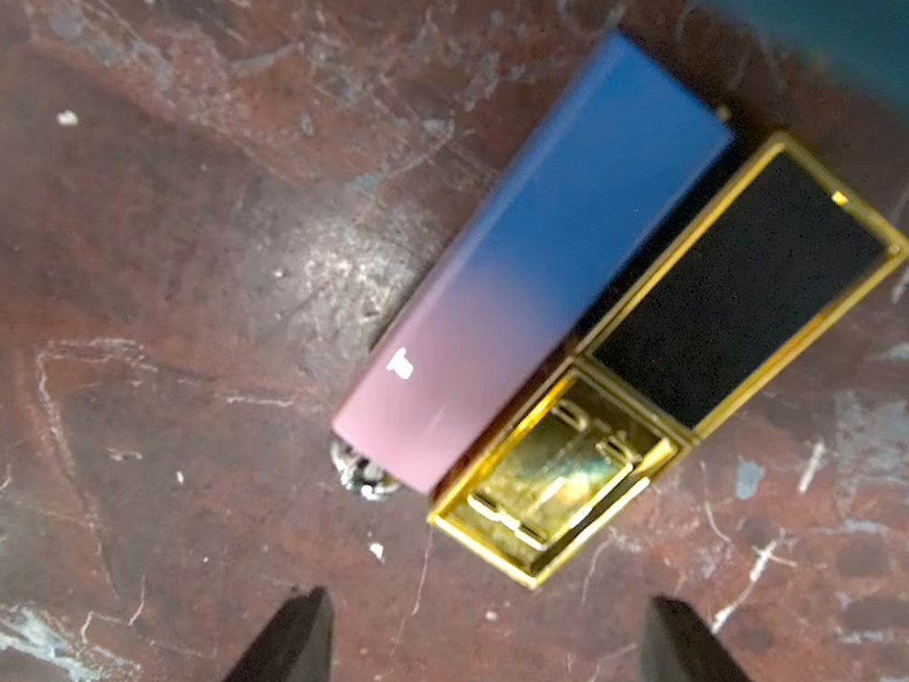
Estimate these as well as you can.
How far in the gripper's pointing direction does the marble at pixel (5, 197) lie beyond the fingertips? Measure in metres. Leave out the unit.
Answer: 0.041
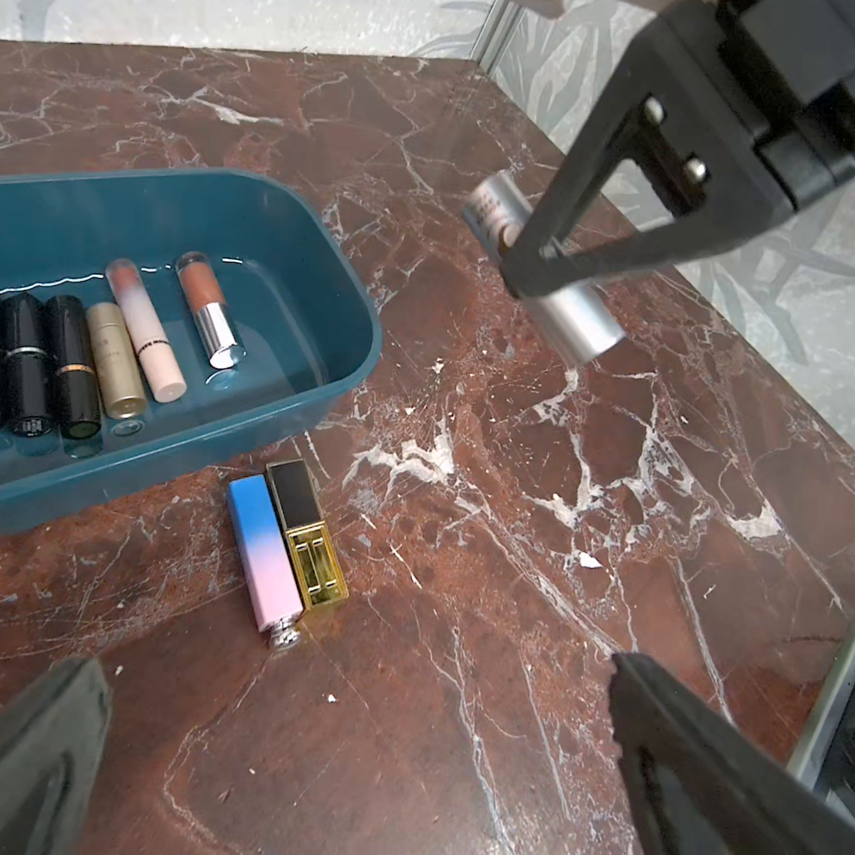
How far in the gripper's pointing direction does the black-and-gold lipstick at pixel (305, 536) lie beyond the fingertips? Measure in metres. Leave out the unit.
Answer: 0.145
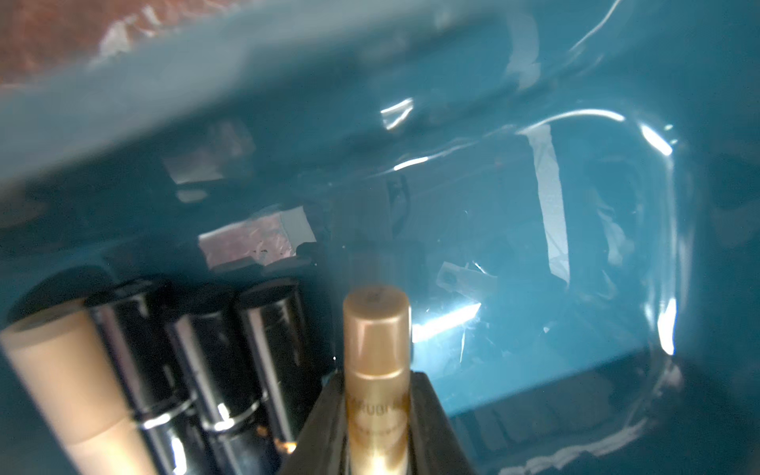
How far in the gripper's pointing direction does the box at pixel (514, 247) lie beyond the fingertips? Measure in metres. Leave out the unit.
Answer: 0.019
